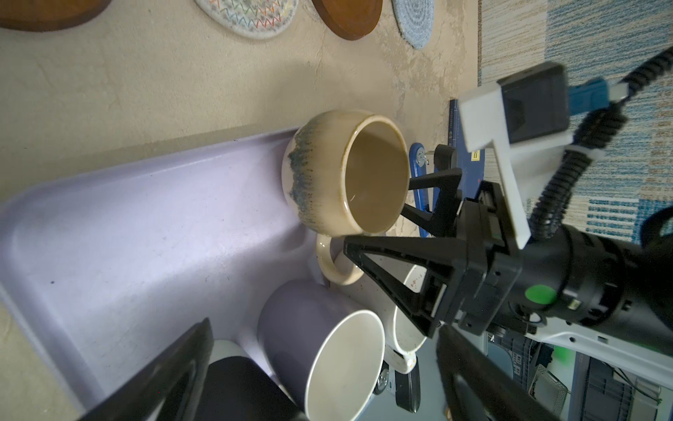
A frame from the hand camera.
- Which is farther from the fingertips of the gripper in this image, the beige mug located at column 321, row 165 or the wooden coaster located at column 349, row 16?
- the wooden coaster
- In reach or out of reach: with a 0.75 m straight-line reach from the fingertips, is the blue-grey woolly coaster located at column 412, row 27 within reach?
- yes
